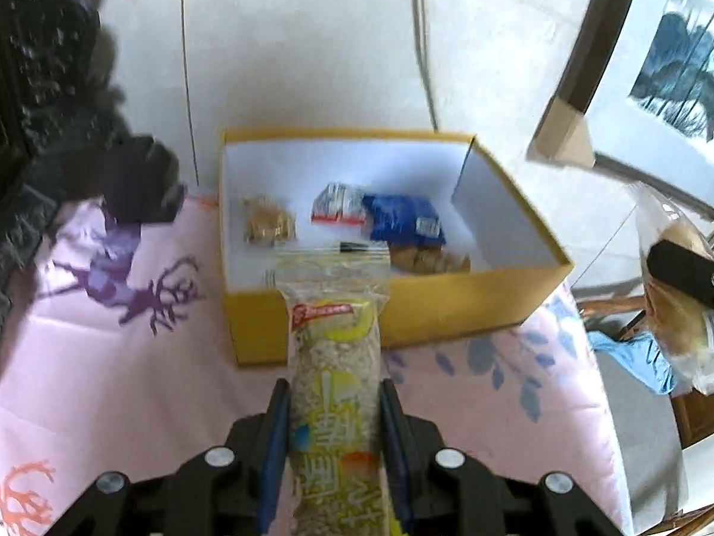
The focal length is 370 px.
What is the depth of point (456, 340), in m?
0.380
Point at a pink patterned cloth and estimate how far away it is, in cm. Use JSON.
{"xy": [116, 370], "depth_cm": 31.0}
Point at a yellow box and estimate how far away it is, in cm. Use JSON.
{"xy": [487, 219], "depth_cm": 43.5}
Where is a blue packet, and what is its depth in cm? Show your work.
Location: (408, 221)
Opposite edges: (370, 219), (439, 221)
Size in the image = √((439 - 370)² + (221 - 219)²) = 69 px
Physical size ≈ 8.3 cm
Depth = focal length · physical size / size in the image = 370 · 8.3 / 69 = 44.5 cm
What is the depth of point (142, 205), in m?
0.404
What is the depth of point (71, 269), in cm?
36.4
